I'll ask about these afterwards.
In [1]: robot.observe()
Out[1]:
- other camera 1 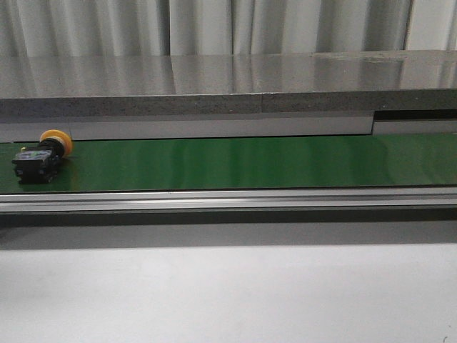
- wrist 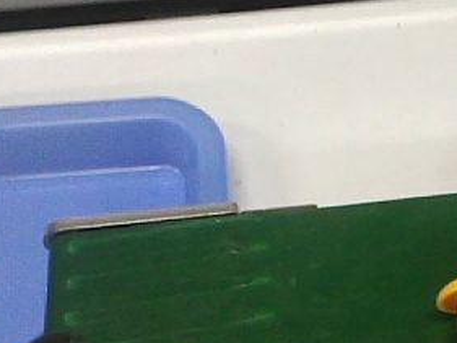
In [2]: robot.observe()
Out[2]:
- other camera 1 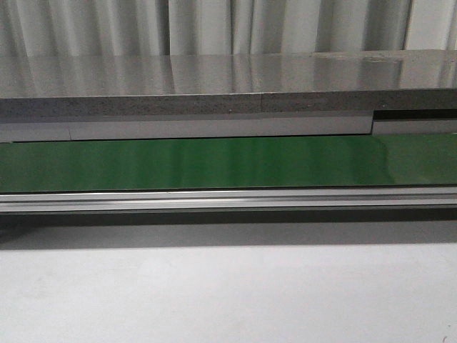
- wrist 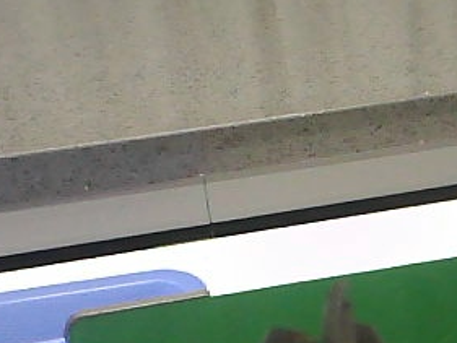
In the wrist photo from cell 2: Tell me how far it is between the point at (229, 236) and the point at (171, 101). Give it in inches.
4.6 inches
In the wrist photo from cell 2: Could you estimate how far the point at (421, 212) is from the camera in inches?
24.4 inches
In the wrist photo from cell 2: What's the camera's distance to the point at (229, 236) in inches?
25.4 inches
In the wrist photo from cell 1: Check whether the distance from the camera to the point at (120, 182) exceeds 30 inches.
No
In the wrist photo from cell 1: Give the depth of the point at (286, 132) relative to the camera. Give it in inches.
17.0 inches
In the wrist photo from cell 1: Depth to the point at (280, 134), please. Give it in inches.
17.0 inches
